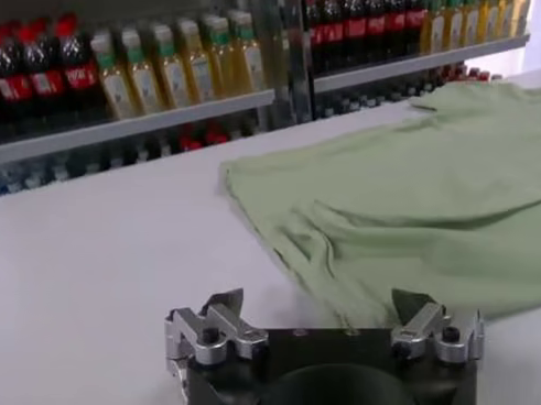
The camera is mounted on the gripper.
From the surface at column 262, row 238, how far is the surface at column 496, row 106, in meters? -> 0.420 meters
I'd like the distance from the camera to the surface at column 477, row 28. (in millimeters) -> 1192 millimeters
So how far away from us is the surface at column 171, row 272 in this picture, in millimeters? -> 303 millimeters
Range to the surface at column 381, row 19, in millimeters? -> 1080 millimeters
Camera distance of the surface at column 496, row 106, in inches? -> 20.0 inches
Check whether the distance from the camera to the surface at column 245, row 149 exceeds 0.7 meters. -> no
